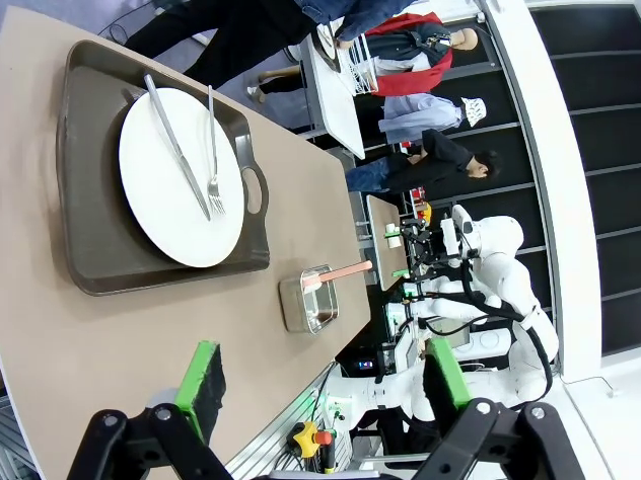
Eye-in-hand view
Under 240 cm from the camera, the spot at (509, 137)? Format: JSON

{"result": false}

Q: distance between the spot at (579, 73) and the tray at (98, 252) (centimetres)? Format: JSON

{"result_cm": 437.6}

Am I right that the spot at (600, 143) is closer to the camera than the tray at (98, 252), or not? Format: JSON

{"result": false}

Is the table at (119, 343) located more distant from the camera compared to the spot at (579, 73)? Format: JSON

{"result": false}

